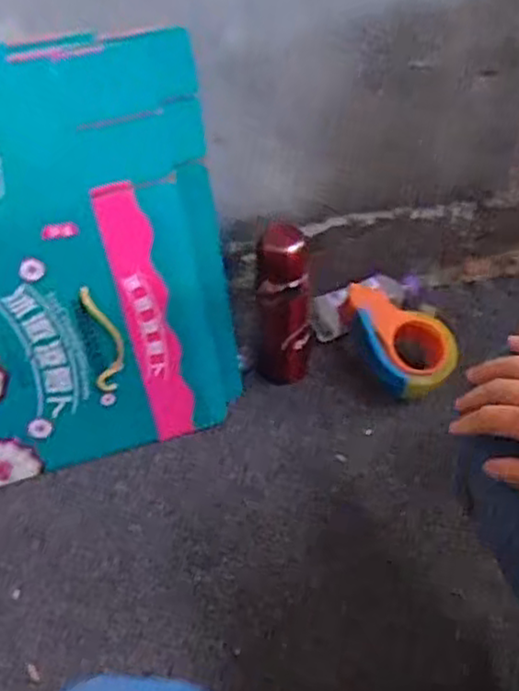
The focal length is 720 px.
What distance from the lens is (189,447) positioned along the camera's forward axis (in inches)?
37.03

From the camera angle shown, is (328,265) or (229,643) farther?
(328,265)

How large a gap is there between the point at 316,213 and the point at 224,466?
14.97 inches

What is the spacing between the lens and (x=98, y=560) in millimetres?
835

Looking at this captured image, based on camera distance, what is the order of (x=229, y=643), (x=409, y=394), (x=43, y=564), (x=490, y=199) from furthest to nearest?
1. (x=490, y=199)
2. (x=409, y=394)
3. (x=43, y=564)
4. (x=229, y=643)

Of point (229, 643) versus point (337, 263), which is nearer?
point (229, 643)

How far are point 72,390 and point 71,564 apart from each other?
8.20 inches

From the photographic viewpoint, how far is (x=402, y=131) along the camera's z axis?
927 millimetres

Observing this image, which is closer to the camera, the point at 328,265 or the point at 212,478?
the point at 212,478

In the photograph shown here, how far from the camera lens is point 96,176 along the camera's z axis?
2.569ft

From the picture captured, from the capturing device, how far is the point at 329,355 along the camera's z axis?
1054 mm

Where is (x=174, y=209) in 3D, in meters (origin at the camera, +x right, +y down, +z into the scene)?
(-0.096, -0.153, 0.831)

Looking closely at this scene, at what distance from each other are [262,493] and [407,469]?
0.606 ft

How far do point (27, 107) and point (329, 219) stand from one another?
0.445m

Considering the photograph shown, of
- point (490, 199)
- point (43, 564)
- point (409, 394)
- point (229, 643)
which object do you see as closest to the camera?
point (229, 643)

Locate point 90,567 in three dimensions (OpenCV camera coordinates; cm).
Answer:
(-19.7, 26.0, 83.0)

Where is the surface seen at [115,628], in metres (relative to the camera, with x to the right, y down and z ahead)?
(-0.157, 0.310, 0.771)

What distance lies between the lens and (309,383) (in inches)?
39.81

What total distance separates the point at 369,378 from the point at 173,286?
324mm

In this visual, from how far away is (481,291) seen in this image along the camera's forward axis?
1.134m

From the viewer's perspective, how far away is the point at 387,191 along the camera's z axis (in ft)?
3.279

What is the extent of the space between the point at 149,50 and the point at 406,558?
0.613 meters

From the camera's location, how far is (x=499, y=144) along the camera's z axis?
101.7 centimetres
